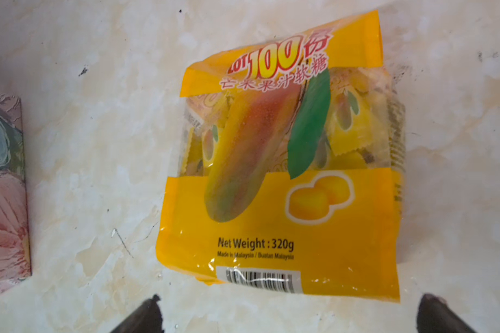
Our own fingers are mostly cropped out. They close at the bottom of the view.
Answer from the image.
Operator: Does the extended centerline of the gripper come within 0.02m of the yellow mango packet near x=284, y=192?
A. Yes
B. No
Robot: A. Yes
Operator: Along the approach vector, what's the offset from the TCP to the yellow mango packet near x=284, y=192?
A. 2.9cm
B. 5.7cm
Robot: B. 5.7cm
